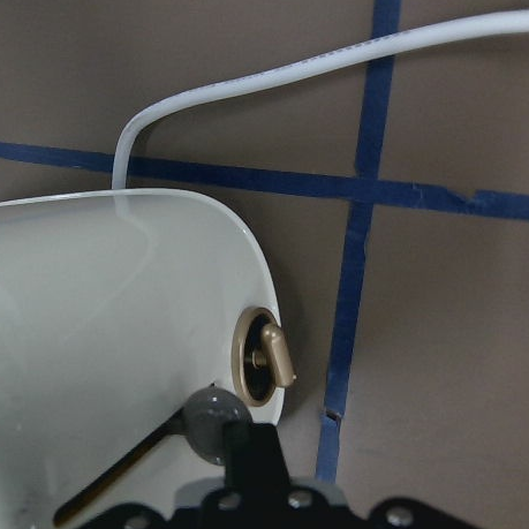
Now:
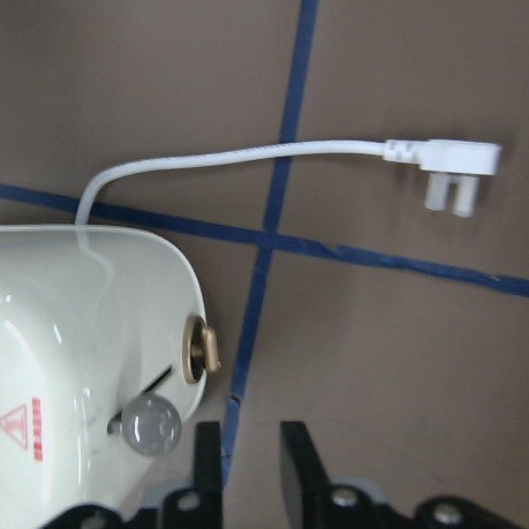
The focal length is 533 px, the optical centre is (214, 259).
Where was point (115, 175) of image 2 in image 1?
[150, 118]
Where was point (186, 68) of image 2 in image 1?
out of view
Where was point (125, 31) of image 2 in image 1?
out of view
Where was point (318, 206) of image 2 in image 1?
[442, 132]
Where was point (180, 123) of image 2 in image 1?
[229, 34]
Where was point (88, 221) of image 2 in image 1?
[126, 183]
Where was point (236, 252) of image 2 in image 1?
[319, 212]
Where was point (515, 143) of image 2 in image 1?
out of view
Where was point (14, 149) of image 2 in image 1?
[42, 101]
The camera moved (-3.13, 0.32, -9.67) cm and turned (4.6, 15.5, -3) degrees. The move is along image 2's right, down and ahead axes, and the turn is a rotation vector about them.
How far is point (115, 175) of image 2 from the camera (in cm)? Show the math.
Same point in image 1: (150, 118)
Lens distortion: small
Corrected for the turn = (150, 118) rotated by (-4.6, -15.5, 3) degrees = (5, 148)
Shift in x = 5 - 115 = -110 px
Pixels from centre = 5 - 214 = -209 px
Depth = (focal length * move right - pixels from centre * move ahead) / shift = (533 * (-3.13) - (-209) * (-9.67)) / (-110) = (-1668.29 - 2021.03) / (-110) = -3689.32 / (-110) = 33.5 cm
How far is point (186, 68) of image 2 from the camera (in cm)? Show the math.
Same point in image 1: out of view, so can't triangulate
Depth by eye: about 32.6 cm
